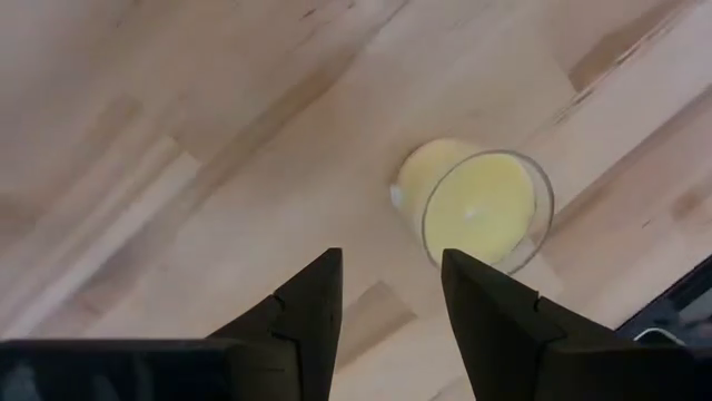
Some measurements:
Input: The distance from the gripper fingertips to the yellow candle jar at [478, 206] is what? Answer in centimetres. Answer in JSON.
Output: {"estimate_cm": 4.5}
